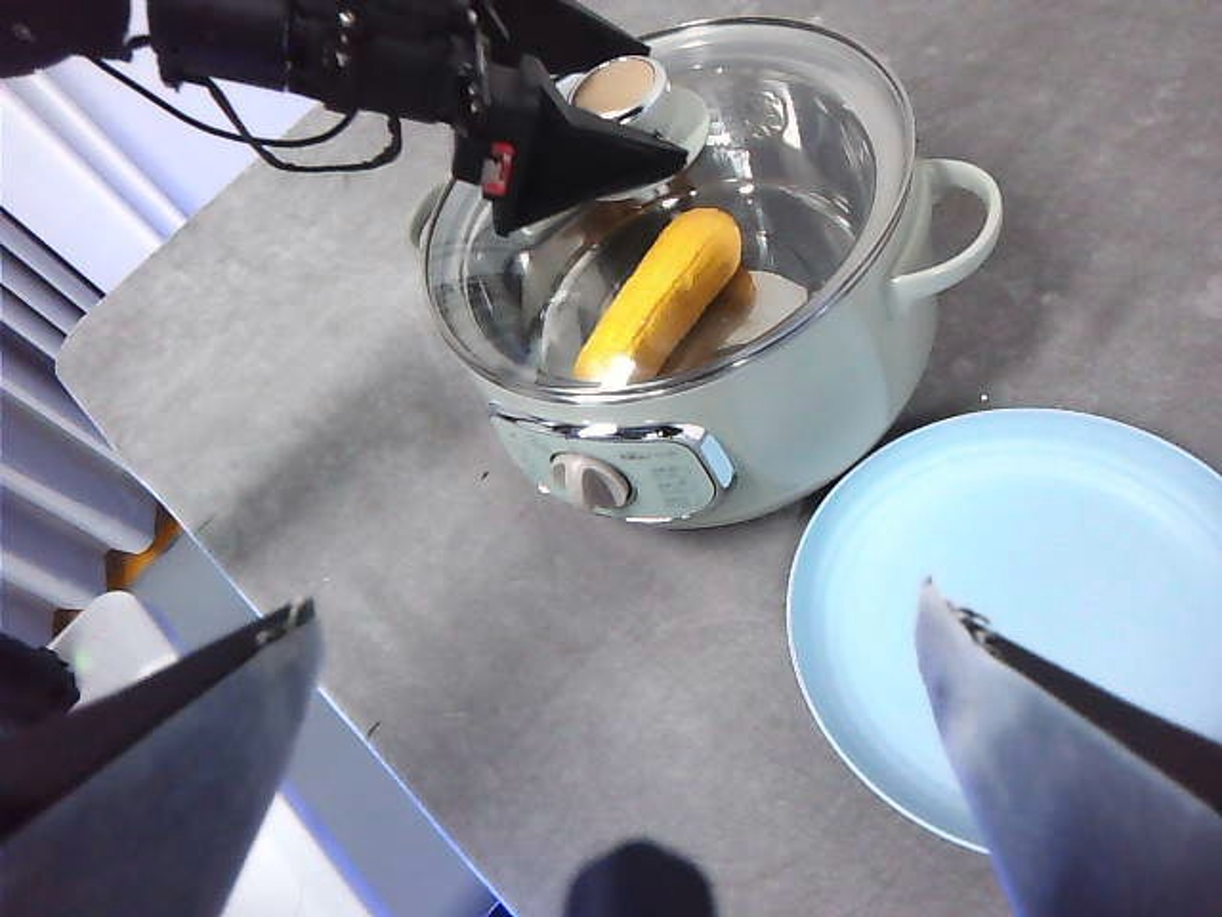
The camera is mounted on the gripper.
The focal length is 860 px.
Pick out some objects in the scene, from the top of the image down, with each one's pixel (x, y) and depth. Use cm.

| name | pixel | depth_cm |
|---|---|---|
| white electric cooking pot | [852, 237] | 45.3 |
| yellow banana | [697, 253] | 45.0 |
| light blue plate | [1093, 545] | 38.6 |

